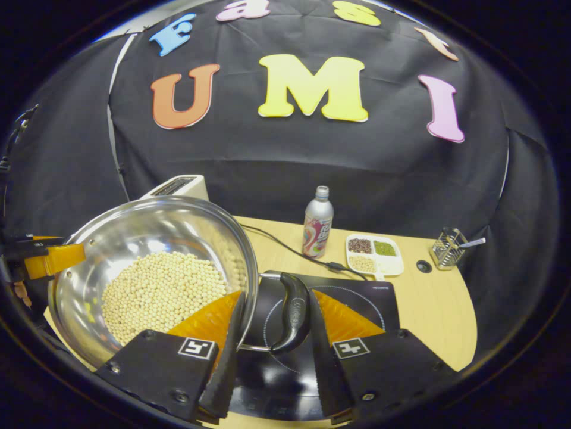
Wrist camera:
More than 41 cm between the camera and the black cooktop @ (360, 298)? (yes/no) no
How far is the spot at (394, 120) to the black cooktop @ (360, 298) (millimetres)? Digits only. 610
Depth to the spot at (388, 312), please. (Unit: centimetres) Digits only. 27.1
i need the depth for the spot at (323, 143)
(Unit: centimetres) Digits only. 59.2
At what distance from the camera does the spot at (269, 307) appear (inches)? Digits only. 11.3
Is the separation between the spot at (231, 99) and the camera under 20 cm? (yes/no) no
